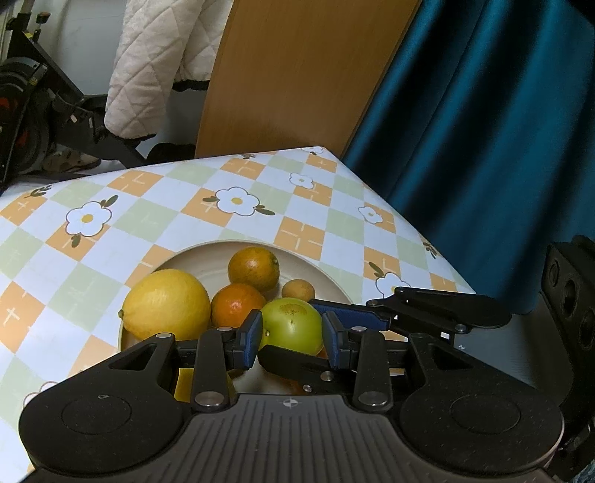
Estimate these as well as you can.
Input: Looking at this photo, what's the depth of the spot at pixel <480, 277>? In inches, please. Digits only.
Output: 18.0
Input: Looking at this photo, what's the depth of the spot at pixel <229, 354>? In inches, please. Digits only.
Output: 3.9
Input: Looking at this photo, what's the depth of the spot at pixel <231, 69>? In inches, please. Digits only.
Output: 16.2
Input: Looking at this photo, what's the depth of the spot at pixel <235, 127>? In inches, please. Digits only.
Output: 19.8
